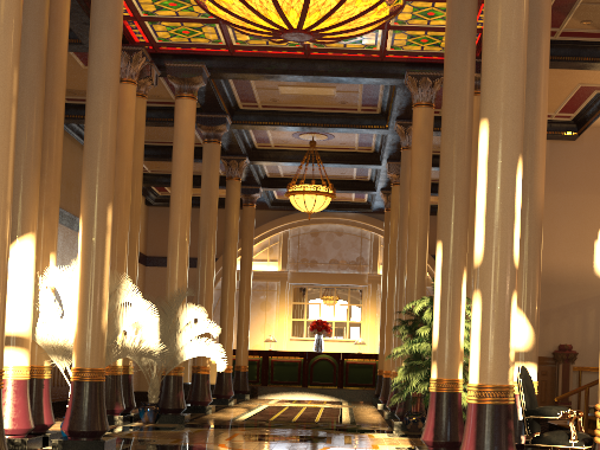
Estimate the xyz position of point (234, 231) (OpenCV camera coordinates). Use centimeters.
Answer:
(-150, 18, 2467)

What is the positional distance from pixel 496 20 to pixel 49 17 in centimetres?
645

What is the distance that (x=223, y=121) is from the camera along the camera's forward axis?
815 inches

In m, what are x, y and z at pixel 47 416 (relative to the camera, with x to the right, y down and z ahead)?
(-2.90, 2.25, 12.08)

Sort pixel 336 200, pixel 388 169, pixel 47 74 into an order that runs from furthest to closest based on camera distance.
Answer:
pixel 336 200 > pixel 388 169 > pixel 47 74

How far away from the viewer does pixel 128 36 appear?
1694 cm

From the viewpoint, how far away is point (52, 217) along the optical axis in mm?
12395

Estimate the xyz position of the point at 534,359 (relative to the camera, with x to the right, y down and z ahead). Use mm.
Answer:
(2606, 1470, 11072)

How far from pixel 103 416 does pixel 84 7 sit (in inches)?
254

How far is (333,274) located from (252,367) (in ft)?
15.5

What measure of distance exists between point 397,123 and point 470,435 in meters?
13.4

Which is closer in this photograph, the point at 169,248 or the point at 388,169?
the point at 169,248

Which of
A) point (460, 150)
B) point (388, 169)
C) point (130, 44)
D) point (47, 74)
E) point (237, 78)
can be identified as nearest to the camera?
point (460, 150)

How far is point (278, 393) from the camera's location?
28915mm

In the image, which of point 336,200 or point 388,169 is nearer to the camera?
point 388,169

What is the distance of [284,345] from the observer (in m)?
32.9

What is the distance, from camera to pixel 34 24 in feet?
38.7

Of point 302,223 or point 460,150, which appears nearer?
point 460,150

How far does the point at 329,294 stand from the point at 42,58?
2203 cm

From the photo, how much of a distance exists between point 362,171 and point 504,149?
19.8 metres

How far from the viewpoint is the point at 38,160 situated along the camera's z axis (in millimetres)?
11704

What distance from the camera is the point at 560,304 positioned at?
2173 cm

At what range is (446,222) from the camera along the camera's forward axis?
11.3 metres
